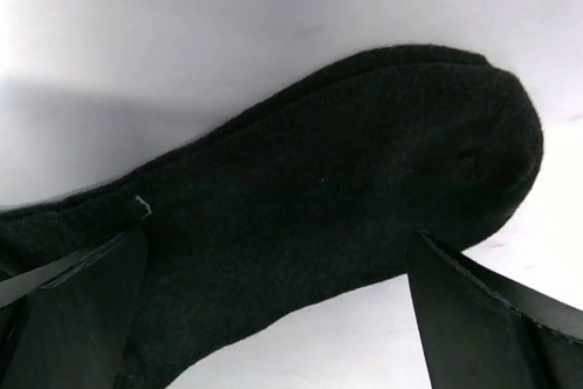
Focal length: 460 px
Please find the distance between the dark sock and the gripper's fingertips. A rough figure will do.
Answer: Roughly 13 millimetres.
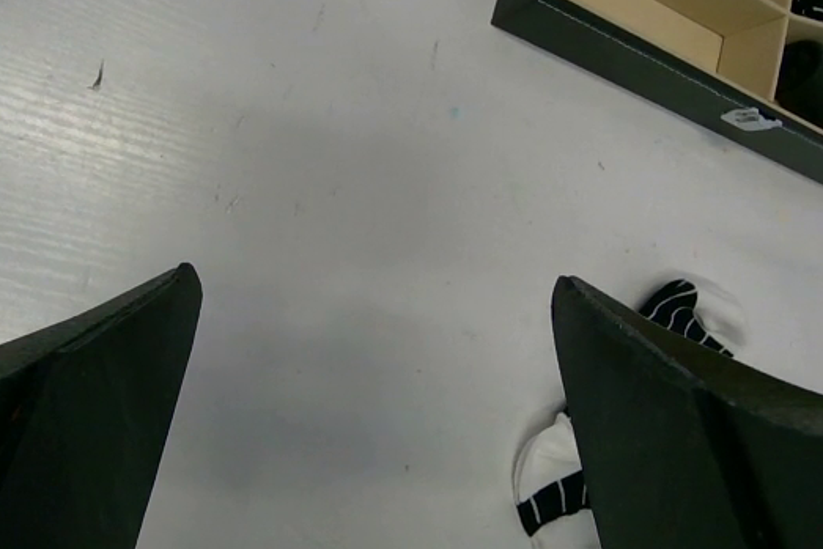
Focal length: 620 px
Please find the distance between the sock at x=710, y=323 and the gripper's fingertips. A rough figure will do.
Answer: Roughly 341 millimetres.
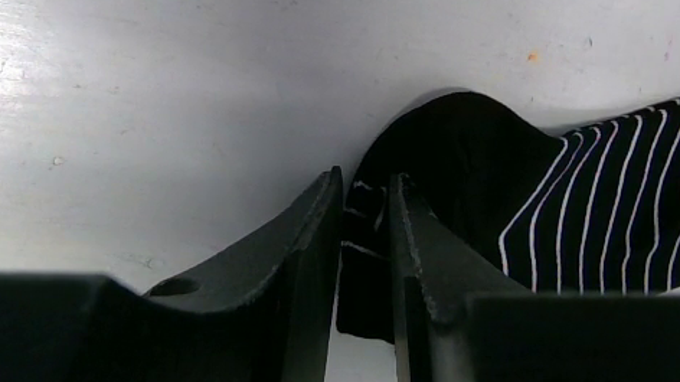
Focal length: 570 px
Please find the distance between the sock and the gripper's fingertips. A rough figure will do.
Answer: Roughly 109 millimetres.
